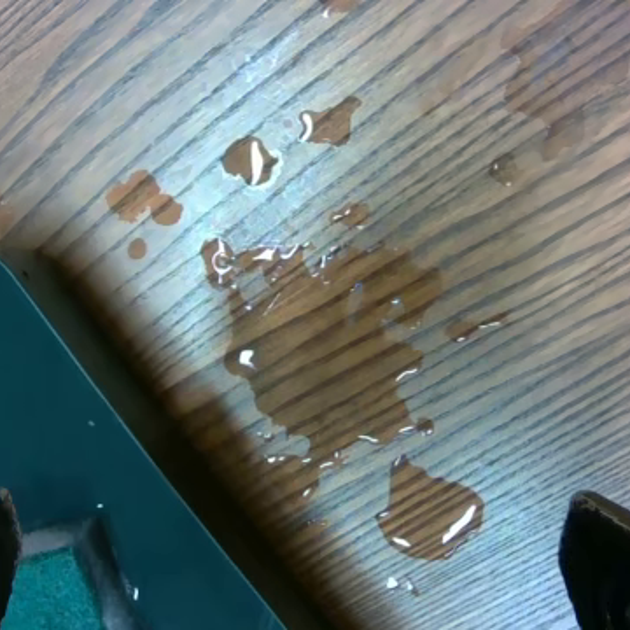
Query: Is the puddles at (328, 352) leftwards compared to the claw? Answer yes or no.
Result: no
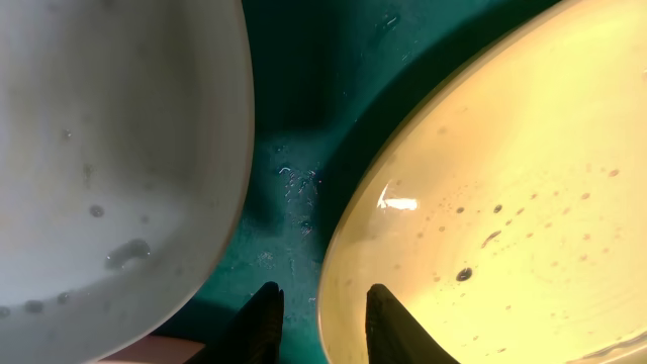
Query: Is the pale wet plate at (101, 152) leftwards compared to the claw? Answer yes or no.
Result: yes
